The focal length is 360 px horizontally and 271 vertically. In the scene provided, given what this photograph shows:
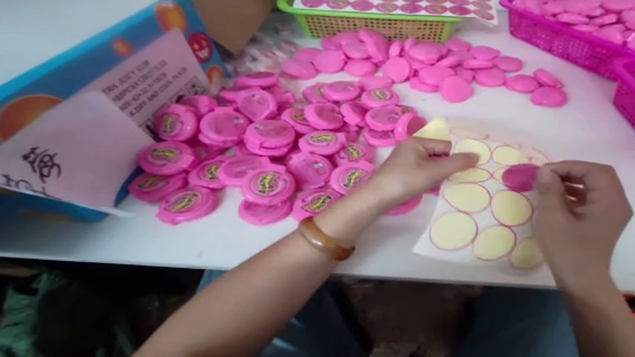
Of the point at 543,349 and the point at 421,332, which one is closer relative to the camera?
the point at 543,349

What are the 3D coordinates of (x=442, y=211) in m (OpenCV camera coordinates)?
(0.100, 0.036, 0.278)

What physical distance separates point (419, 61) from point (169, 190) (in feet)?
1.402

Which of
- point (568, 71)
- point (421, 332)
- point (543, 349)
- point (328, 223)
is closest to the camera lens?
point (328, 223)

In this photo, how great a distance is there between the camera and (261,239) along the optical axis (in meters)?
0.409

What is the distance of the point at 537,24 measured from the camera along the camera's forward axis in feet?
1.822

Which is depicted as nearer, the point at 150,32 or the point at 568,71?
the point at 150,32

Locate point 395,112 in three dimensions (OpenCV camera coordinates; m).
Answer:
(0.105, -0.118, 0.471)

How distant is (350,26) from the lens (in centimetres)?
63.3

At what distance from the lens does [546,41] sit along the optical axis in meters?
0.573

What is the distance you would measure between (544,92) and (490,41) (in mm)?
242

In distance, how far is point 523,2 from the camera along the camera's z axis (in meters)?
0.555

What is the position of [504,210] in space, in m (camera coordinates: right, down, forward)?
(0.157, 0.038, 0.281)

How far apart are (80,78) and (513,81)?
1.814 feet

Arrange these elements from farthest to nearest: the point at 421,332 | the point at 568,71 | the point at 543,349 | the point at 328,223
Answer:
the point at 421,332 > the point at 568,71 > the point at 543,349 > the point at 328,223

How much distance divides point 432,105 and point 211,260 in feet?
1.299

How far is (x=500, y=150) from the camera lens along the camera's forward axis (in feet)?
1.101

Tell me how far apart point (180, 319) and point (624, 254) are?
40.9 centimetres

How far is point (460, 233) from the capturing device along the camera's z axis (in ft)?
0.904

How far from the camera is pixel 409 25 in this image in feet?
1.993

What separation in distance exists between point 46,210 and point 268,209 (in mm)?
230

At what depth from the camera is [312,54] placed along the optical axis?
0.631 meters
